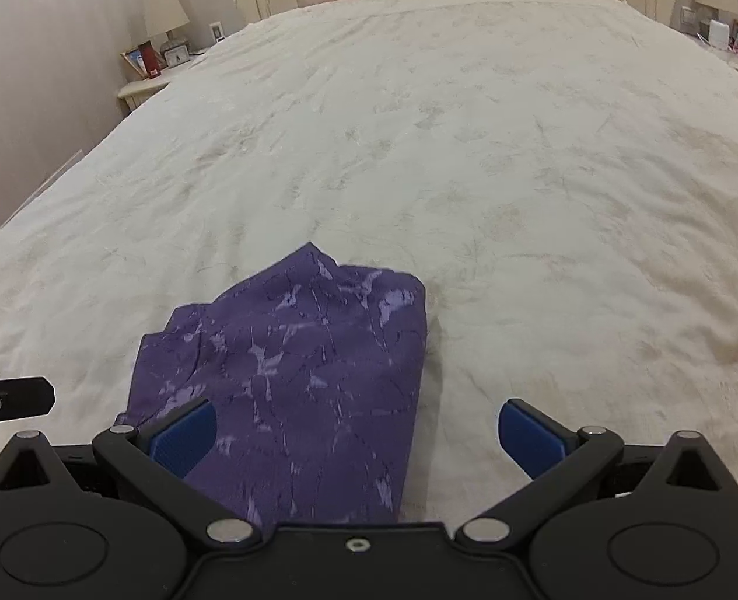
Operator: Give me the depth of the spot at (x=37, y=190).
Robot: 126.6 centimetres
Operator: Give me the depth of the spot at (x=620, y=285).
Robot: 34.1 centimetres
Operator: Give me the depth of the spot at (x=128, y=38).
Robot: 148.7 centimetres
